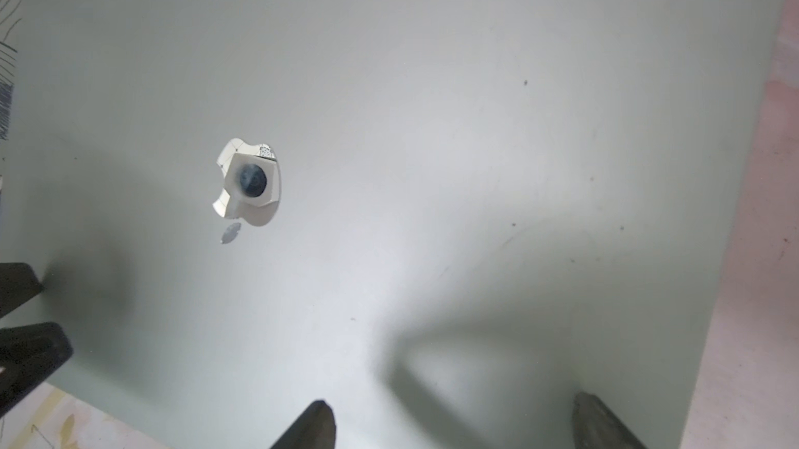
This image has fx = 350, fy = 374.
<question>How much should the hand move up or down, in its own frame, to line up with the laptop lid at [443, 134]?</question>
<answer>0.062 m up.</answer>
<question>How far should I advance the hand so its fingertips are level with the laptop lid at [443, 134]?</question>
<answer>0.046 m forward.</answer>
